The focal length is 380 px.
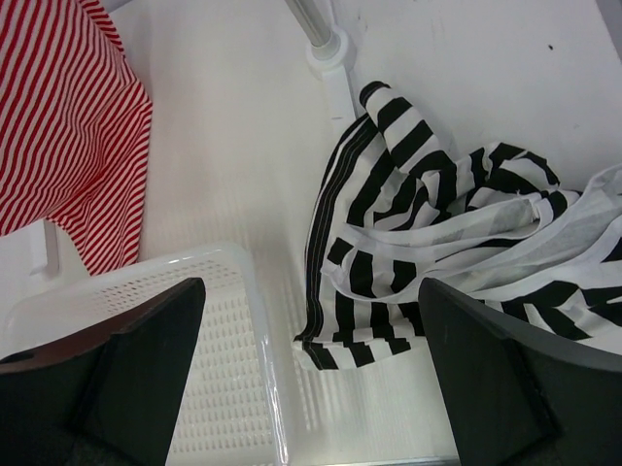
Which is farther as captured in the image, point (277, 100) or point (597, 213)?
point (277, 100)

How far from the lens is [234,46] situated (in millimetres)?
520

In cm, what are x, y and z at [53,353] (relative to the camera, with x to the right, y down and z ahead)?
(-5.3, 2.4, 7.6)

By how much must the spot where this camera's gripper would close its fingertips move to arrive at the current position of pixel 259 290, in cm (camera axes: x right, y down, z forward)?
(-4.9, 2.9, 19.8)

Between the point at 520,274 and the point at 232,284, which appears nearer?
the point at 520,274

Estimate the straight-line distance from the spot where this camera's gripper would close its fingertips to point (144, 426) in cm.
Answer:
7.3

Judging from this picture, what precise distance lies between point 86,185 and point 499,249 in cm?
54.7

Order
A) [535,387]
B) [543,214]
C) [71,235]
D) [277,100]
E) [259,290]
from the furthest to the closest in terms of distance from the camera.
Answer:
1. [71,235]
2. [277,100]
3. [259,290]
4. [543,214]
5. [535,387]

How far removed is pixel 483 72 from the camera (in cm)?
40.3

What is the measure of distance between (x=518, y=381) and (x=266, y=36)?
0.530m

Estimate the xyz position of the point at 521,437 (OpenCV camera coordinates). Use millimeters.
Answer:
(43, 42, 78)

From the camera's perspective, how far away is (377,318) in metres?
0.391

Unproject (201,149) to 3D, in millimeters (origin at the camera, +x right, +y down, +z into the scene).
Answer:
(-154, -118, 515)

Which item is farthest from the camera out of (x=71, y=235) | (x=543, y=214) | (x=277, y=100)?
(x=71, y=235)

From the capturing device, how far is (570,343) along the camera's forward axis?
0.270 ft

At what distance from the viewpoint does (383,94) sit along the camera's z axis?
39.8 cm

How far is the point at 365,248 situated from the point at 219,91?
0.336 meters

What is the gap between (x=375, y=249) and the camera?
325mm

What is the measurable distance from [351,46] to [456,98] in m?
0.138

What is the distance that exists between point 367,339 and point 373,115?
231mm

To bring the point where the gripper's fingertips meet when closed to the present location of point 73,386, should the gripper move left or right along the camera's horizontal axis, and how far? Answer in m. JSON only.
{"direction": "left", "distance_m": 0.043}

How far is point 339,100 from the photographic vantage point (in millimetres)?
435

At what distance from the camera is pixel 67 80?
1.442 ft

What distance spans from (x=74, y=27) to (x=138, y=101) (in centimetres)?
12.3

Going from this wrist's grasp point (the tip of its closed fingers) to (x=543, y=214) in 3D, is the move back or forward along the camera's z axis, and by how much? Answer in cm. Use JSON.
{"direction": "forward", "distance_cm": 12.2}

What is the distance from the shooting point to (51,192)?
0.482m

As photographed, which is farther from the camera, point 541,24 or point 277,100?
point 277,100
